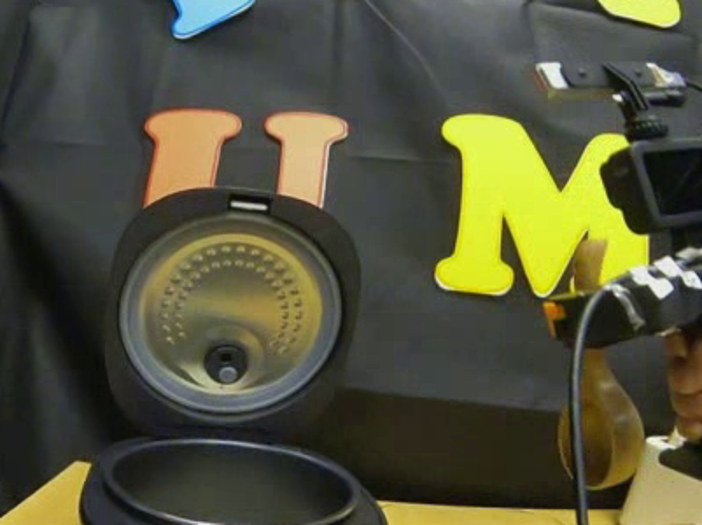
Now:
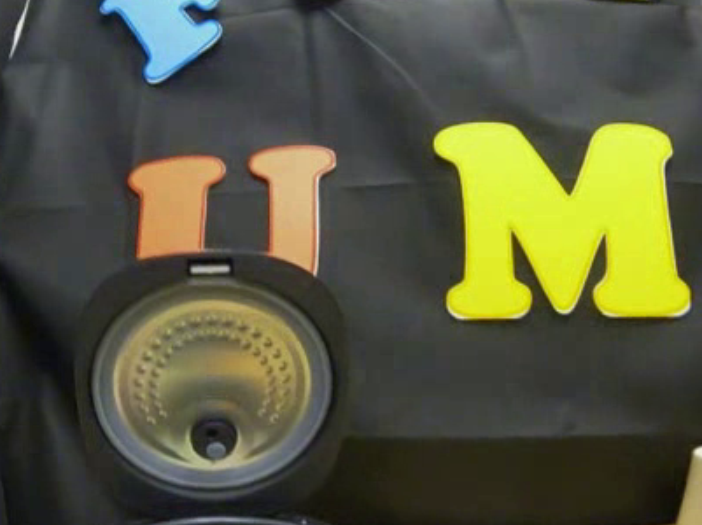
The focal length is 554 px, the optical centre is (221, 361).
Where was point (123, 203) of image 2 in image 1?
[137, 146]
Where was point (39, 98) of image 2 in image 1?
[64, 40]
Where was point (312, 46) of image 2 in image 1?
[340, 25]
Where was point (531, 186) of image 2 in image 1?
[527, 179]
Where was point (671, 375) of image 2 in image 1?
[635, 368]
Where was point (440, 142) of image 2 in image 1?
[448, 128]
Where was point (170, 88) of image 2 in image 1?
[196, 45]
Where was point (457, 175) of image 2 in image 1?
[460, 160]
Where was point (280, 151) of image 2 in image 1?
[296, 116]
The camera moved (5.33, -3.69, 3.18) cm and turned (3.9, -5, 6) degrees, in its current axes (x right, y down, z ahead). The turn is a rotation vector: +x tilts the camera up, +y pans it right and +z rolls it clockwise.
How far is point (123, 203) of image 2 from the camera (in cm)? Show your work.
Match in image 1: (137, 146)
Lens distortion: too large to triangulate
Depth ≈ 80.2 cm
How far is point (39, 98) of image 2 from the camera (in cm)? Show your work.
Match in image 1: (64, 40)
Lens distortion: too large to triangulate
Depth ≈ 84.1 cm
